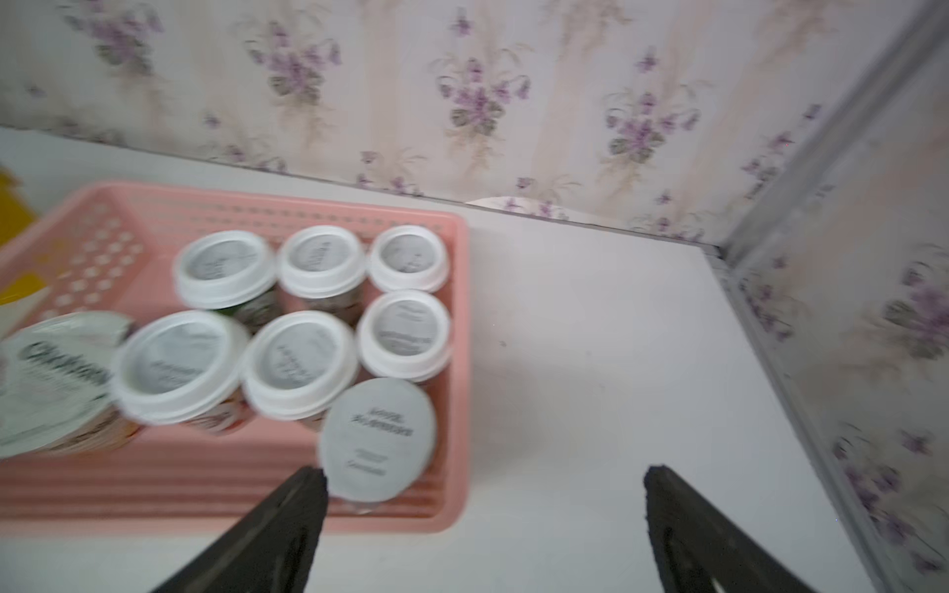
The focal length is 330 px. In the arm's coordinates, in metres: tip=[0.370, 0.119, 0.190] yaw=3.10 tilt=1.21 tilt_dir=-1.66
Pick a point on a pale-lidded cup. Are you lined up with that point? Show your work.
Pale-lidded cup: at (376, 436)
Going straight down, the gripper lands at: (441, 563)
Error right in the image: about -0.049 m
Error up in the image: about 0.054 m
Image right, in the arm's axes = (cos(yaw), sin(yaw)) = (cos(3.10), sin(3.10)) = (-0.999, 0.042)
Image up, in the arm's axes = (-sin(yaw), cos(yaw)) = (-0.042, -0.999)
Move = error right * image right + error up * image up = -0.049 * (-0.999, 0.042) + 0.054 * (-0.042, -0.999) = (0.047, -0.056) m
Target = tip + move = (0.370, 0.119) + (0.047, -0.056) = (0.417, 0.063) m
Distance to move = sqrt(0.047^2 + (-0.056)^2) = 0.073 m
Lined up (within 0.02 m)? 0.073 >= 0.02, so no
